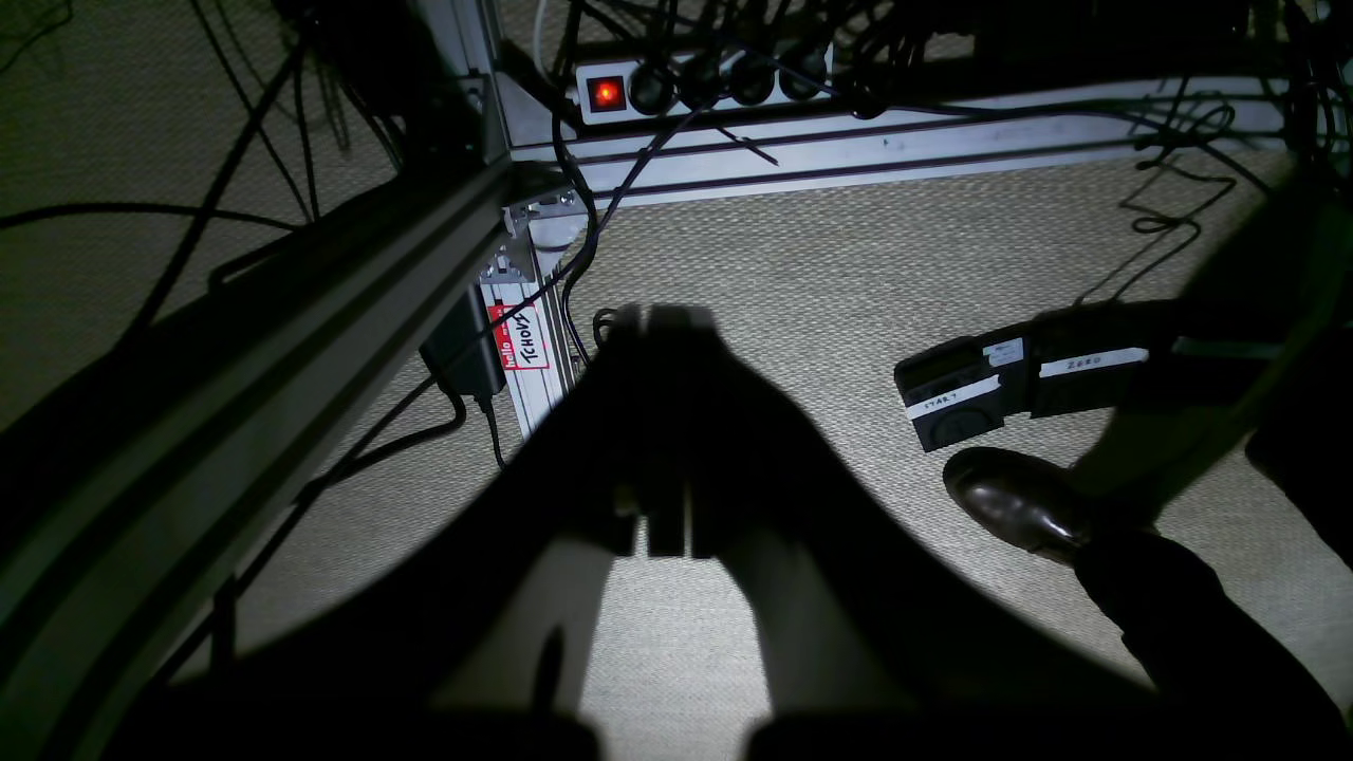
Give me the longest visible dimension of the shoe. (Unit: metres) 0.193 m
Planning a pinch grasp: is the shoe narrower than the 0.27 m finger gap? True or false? True
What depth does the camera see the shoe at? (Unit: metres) 0.713 m
